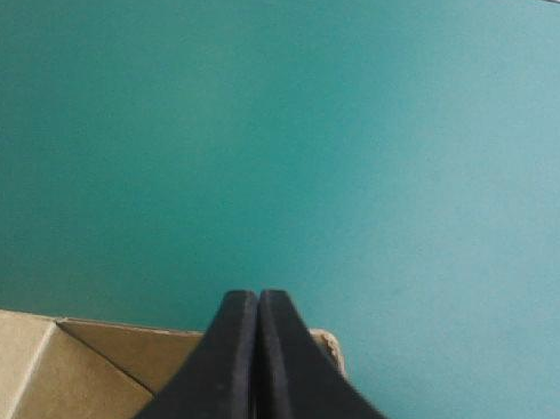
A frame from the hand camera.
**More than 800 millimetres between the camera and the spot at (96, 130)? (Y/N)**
N

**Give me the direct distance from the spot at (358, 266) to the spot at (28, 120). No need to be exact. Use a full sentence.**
The distance from the spot at (358, 266) to the spot at (28, 120) is 280 millimetres.

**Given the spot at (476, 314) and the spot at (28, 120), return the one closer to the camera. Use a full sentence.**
Between the spot at (476, 314) and the spot at (28, 120), the one that comes first in depth is the spot at (476, 314).

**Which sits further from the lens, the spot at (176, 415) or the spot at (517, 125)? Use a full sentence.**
Ranking the spot at (517, 125) and the spot at (176, 415) by depth, the farther comes out as the spot at (517, 125).

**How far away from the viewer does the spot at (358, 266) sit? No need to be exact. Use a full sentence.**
The distance from the camera to the spot at (358, 266) is 366 millimetres.

